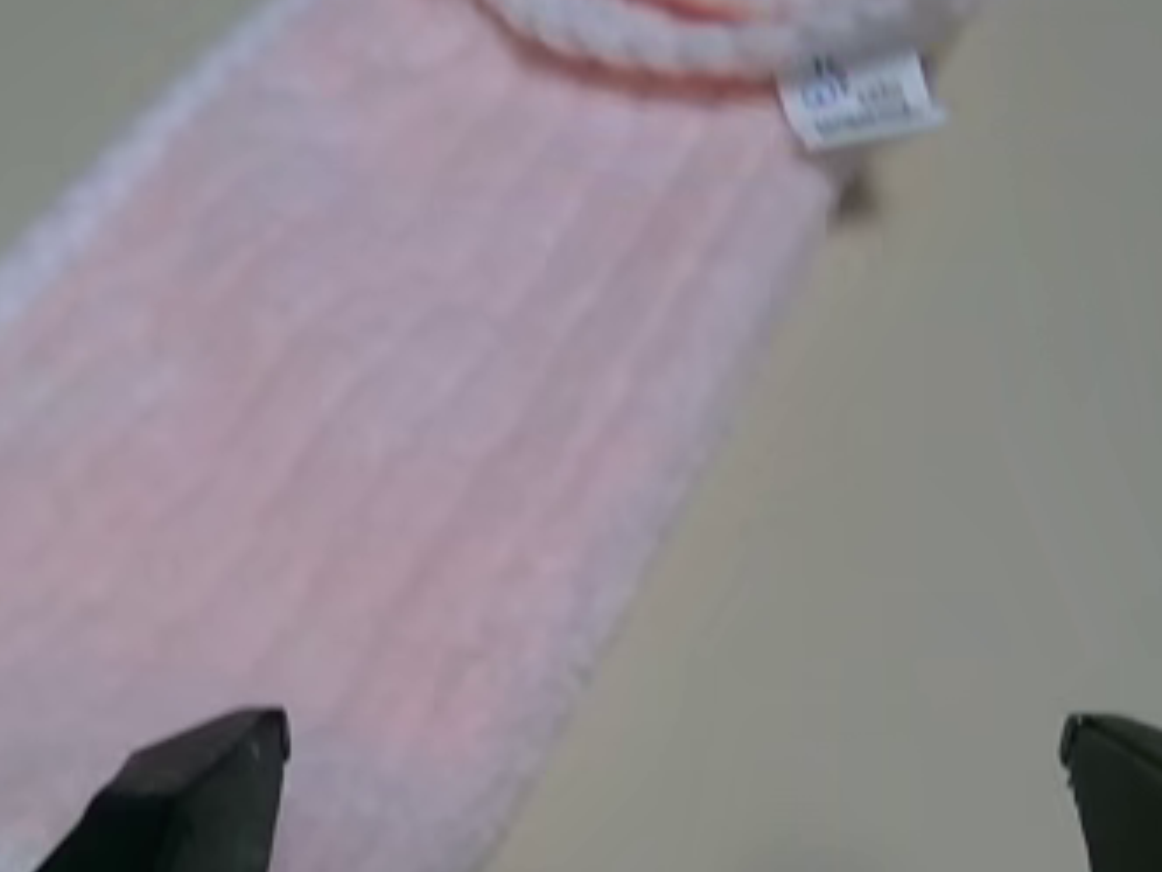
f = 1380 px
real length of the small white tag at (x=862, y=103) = 1 inch
